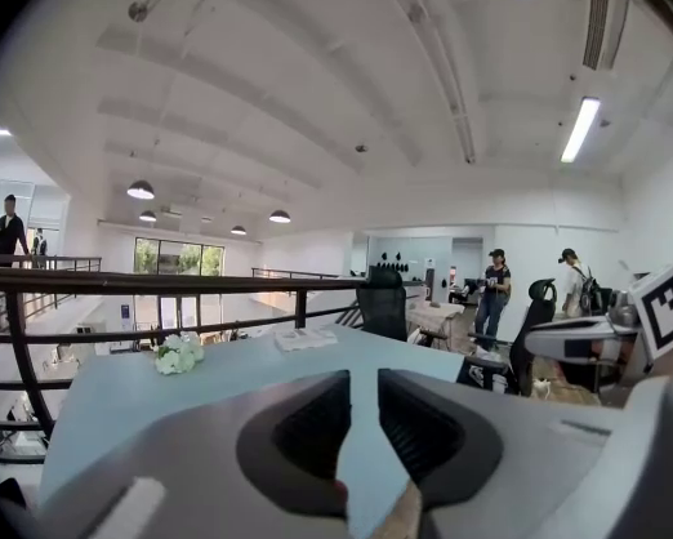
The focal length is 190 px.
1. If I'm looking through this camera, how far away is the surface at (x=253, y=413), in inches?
Somewhere near 2.4 inches.
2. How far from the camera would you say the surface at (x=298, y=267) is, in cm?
That's 611.2 centimetres.
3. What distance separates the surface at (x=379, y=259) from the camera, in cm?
Looks like 570.5 centimetres.
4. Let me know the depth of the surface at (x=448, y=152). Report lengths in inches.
123.7 inches.
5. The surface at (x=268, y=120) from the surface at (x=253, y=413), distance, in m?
They're about 4.277 metres apart.
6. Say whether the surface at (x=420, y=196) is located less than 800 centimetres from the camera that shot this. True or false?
true
